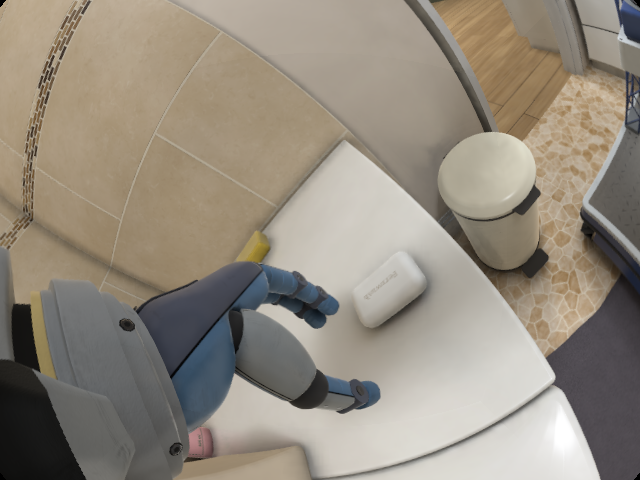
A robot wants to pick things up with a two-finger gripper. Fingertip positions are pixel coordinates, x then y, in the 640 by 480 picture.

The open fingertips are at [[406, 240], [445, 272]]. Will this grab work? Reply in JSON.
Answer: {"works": false, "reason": "slips"}

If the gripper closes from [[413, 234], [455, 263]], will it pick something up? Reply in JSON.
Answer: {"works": false, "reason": "misses"}

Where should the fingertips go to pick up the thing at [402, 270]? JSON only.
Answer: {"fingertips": [[364, 276], [395, 335]]}

